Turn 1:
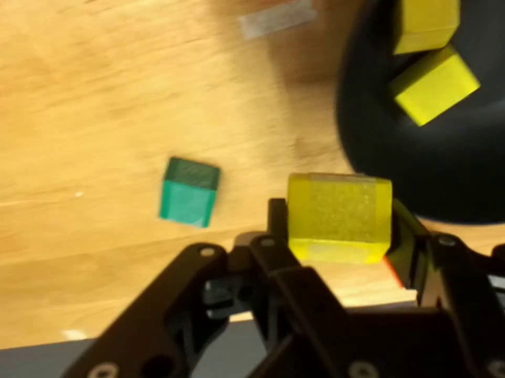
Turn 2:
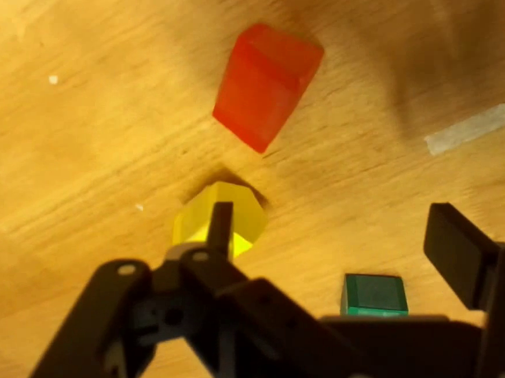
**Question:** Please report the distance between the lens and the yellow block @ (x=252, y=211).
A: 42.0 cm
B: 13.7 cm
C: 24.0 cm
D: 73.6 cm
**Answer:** C

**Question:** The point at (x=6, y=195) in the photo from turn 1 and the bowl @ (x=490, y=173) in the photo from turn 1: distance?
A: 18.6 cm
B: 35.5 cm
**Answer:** B

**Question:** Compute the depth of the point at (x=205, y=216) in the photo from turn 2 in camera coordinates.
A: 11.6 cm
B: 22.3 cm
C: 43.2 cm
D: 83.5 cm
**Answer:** B

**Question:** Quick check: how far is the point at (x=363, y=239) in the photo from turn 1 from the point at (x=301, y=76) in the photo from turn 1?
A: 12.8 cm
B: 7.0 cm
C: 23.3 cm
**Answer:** A

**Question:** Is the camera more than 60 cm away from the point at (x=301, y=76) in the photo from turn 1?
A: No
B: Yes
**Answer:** A

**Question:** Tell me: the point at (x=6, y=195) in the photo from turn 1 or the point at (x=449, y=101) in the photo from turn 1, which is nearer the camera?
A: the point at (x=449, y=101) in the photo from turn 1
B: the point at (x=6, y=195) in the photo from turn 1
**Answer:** A

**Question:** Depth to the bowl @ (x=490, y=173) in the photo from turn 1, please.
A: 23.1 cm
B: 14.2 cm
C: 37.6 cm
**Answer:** A

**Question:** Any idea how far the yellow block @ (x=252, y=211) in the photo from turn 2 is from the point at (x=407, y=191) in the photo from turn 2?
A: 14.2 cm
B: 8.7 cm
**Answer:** B

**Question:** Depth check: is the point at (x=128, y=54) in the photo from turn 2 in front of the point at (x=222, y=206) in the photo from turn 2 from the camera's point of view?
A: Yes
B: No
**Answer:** B

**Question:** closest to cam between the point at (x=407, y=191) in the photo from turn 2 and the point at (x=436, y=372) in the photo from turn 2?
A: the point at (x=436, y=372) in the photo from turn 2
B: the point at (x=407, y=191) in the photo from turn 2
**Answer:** A

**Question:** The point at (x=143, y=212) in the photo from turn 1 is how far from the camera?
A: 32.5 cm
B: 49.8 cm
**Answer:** A

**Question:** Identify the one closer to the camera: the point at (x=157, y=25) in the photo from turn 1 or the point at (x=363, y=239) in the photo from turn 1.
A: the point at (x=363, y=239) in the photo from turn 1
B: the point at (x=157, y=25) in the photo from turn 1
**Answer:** A

